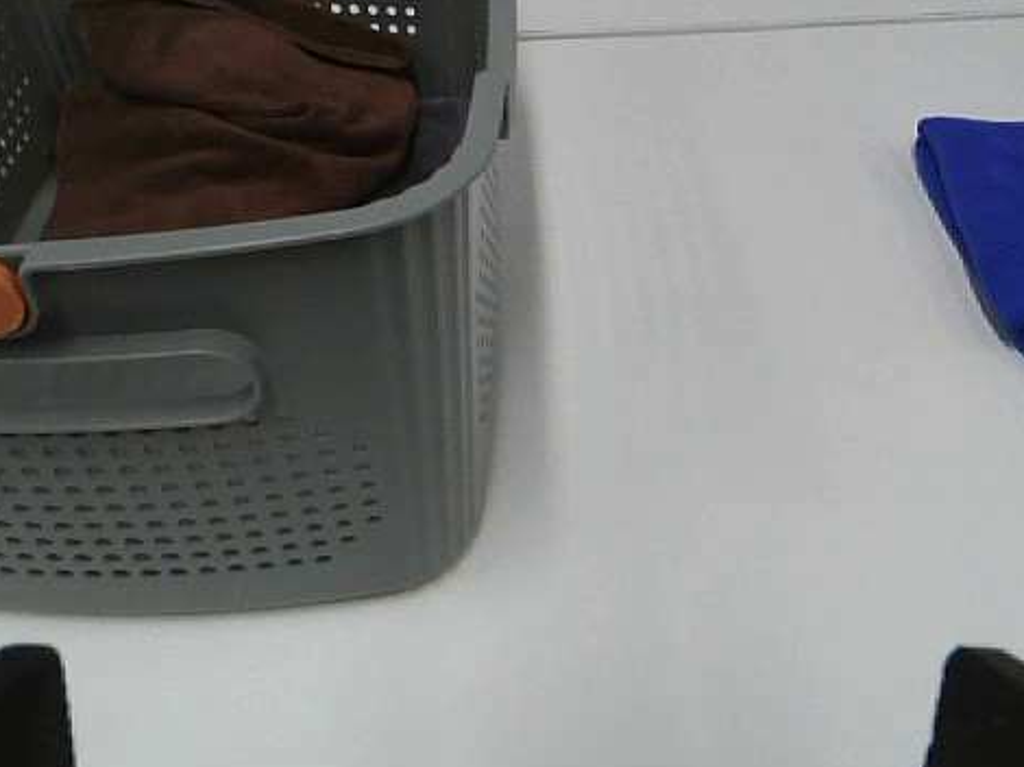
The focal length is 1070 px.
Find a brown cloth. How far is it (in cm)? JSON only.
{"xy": [227, 105], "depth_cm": 51.5}
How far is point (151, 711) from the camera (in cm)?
38.0
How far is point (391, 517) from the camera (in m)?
0.360
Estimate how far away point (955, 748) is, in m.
0.116
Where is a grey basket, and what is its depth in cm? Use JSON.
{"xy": [184, 421], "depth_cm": 30.2}
